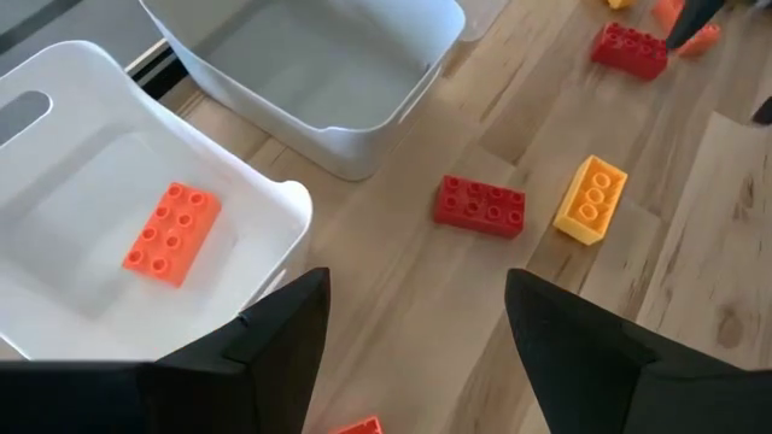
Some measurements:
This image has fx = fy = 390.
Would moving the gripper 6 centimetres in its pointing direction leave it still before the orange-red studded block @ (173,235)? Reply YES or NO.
YES.
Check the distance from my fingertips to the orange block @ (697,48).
The Euclidean distance from the gripper fingertips to the orange block @ (697,48) is 44.7 centimetres.
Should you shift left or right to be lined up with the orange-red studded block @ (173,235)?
Relative to the gripper, the orange-red studded block @ (173,235) is on the left.
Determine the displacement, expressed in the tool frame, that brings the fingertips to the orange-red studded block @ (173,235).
The fingertips will meet the orange-red studded block @ (173,235) after a gripper-frame move of 14.7 centimetres left, 3.7 centimetres down and 13.0 centimetres forward.
